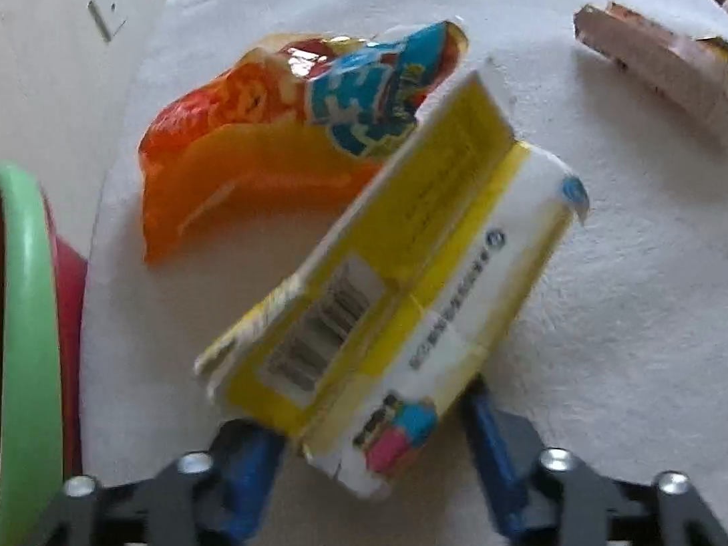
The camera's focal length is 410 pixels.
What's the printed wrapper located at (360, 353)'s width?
52 mm
